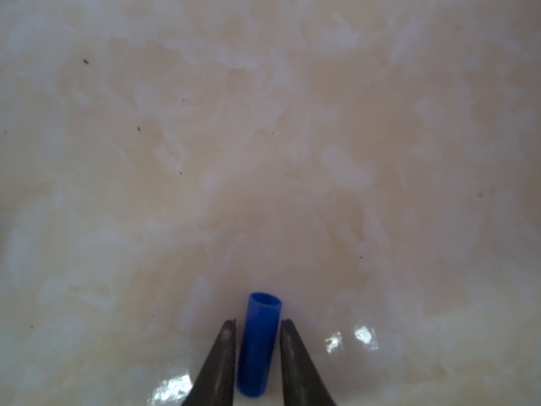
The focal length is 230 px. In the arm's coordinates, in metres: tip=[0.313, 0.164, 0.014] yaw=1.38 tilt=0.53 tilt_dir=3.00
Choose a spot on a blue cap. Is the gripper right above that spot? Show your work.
Blue cap: pixel (259, 344)
Going straight down, the gripper lands at: (254, 333)
Offset right in the image ≈ 0.002 m
Offset up in the image ≈ -0.002 m
Image right, in the arm's axes = (cos(yaw), sin(yaw)) = (cos(1.38), sin(1.38)) = (0.190, 0.982)
Image up, in the arm's axes = (-sin(yaw), cos(yaw)) = (-0.982, 0.190)
Move = offset right × image right + offset up × image up = 0.002 × (0.190, 0.982) + (-0.002) × (-0.982, 0.190) = (0.002, 0.002) m
New position = tip + move = (0.313, 0.164) + (0.002, 0.002) = (0.315, 0.166) m
Distance to move = √(0.002² + 0.002²) = 0.003 m
Lined up (within 0.02 m)? 0.003 < 0.02, so yes
